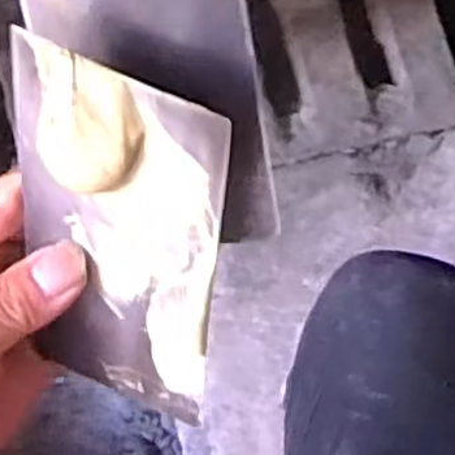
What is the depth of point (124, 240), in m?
0.277
